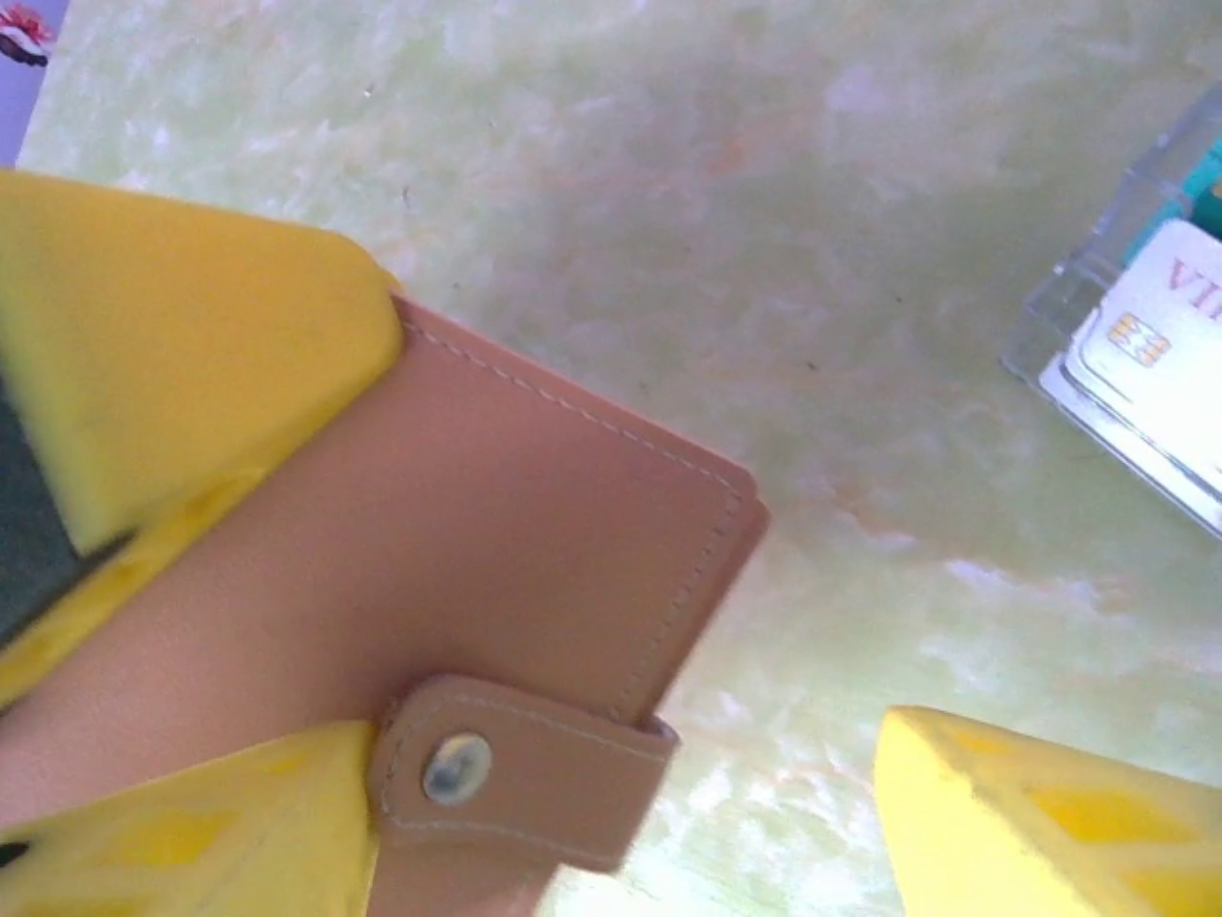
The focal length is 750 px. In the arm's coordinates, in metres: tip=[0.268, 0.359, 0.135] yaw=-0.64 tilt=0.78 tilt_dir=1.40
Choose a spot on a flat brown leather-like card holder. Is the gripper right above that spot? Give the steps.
Flat brown leather-like card holder: at (535, 556)
Where the gripper would land: (633, 749)
Error right in the image ≈ -0.007 m
Error up in the image ≈ 0.025 m
Image right, in the arm's axes = (cos(yaw), sin(yaw)) = (cos(-0.64), sin(-0.64)) = (0.802, -0.597)
Image up, in the arm's axes = (-sin(yaw), cos(yaw)) = (0.597, 0.802)
Move = error right * image right + error up * image up = -0.007 * (0.802, -0.597) + 0.025 * (0.597, 0.802) = (0.009, 0.024) m
New position = tip + move = (0.268, 0.359) + (0.009, 0.024) = (0.277, 0.383) m
Distance to move = sqrt(0.009^2 + 0.024^2) = 0.026 m
Lined up (within 0.02 m)? 0.026 >= 0.02, so no
